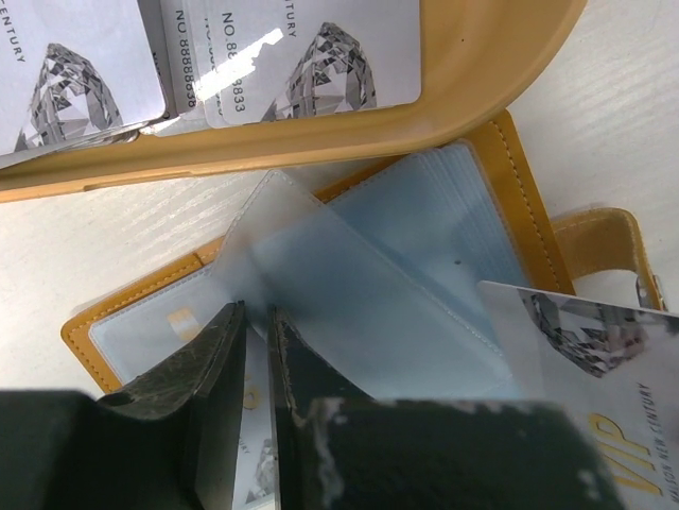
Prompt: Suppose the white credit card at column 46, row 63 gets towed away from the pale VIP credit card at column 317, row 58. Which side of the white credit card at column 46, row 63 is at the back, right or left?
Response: right

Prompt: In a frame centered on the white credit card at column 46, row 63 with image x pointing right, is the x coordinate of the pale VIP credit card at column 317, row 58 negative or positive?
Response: positive

